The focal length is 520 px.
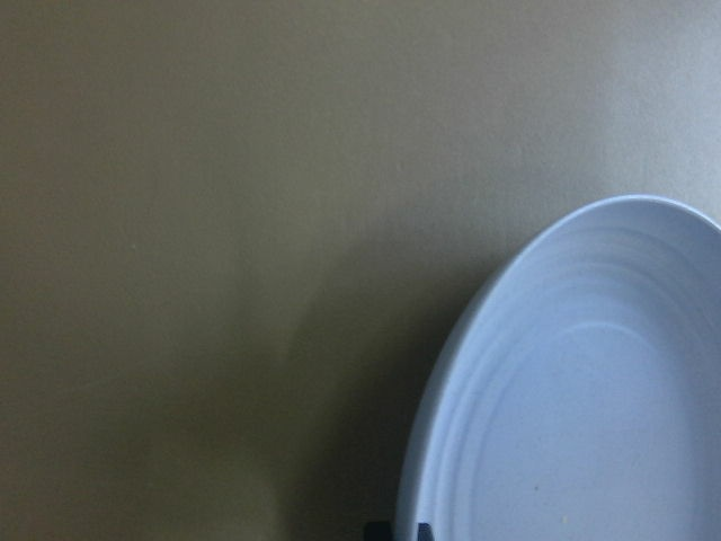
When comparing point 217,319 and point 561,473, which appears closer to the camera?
point 217,319

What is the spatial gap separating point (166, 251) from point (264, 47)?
7.3cm

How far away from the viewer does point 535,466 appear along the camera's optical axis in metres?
0.20

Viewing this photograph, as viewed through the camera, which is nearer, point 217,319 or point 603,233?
point 217,319

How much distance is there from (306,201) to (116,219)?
2.27 inches

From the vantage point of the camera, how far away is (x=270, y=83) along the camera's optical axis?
170 millimetres

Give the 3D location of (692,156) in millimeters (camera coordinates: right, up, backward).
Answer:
(157, 56, -248)

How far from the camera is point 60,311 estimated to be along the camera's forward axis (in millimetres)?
145

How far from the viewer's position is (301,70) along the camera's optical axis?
174 mm

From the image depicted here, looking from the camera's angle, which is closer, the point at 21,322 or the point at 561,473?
the point at 21,322

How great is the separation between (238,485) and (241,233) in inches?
3.08

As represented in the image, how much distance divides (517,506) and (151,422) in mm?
131

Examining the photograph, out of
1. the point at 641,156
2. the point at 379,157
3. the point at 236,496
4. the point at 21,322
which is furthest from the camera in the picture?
the point at 641,156

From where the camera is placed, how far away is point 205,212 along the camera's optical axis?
0.16 m

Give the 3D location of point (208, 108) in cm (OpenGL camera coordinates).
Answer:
(-4.7, 5.1, -16.2)

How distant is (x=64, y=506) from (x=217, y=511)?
42mm

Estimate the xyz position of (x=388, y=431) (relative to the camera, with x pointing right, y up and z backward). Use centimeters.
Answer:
(0.9, -5.5, -18.4)

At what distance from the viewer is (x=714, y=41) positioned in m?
0.26

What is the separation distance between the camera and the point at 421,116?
191mm

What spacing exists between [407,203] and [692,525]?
0.625 ft

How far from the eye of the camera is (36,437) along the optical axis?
0.14 m

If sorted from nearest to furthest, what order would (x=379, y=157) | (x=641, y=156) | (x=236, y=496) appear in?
(x=236, y=496), (x=379, y=157), (x=641, y=156)

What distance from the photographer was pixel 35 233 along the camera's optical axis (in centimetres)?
14.3
